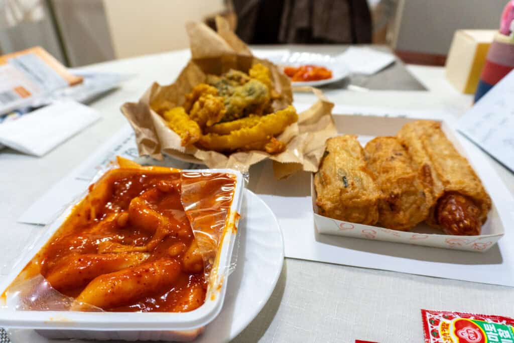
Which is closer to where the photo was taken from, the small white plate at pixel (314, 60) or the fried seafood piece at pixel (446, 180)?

fried seafood piece

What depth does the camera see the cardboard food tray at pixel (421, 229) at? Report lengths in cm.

36.1

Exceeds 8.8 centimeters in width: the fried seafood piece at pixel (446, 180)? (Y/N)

N.

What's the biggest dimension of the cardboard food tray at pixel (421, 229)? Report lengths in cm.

17.7

